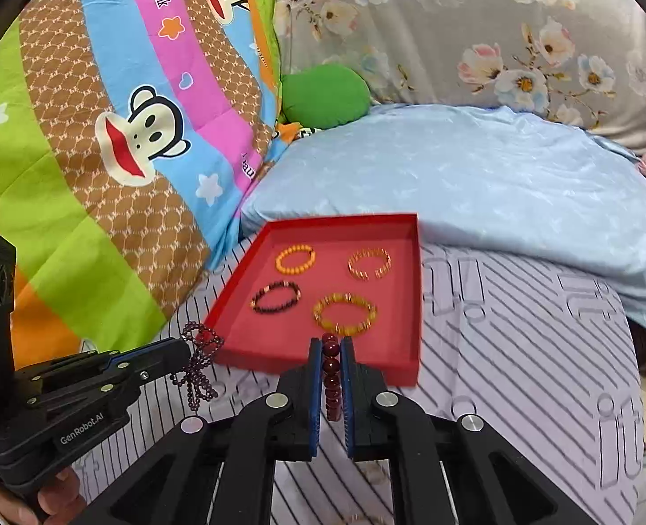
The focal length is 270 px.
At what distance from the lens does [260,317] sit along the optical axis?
0.353m

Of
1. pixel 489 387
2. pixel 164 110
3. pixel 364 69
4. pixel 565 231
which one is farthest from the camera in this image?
pixel 364 69

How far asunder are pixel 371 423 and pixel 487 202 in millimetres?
432

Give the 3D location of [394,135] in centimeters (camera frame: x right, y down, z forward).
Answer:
(20.0, -36.5, 70.6)

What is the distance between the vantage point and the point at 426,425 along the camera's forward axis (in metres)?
0.062

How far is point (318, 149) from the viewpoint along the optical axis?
2.365ft

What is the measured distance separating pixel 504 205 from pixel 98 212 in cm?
65.0

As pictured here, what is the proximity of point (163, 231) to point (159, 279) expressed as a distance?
0.080m

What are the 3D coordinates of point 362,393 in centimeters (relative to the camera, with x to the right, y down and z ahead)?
(1.3, 4.2, 8.1)

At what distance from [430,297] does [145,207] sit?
44.7 cm

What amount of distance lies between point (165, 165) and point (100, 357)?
397mm

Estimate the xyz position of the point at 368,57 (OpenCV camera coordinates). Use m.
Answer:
(0.168, -0.804, 0.848)

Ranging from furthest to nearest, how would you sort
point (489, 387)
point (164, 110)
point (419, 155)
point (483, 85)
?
1. point (483, 85)
2. point (419, 155)
3. point (164, 110)
4. point (489, 387)

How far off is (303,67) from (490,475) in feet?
4.000

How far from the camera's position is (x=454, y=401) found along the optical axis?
0.212 meters

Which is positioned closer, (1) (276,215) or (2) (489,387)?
(2) (489,387)

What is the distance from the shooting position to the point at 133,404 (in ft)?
0.898

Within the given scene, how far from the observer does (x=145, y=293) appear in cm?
36.5

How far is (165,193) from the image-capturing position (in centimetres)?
40.4

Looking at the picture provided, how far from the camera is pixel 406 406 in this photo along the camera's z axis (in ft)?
0.234

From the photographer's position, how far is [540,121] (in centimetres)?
66.5

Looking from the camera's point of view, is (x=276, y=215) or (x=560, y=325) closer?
(x=560, y=325)

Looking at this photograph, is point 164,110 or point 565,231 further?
point 164,110
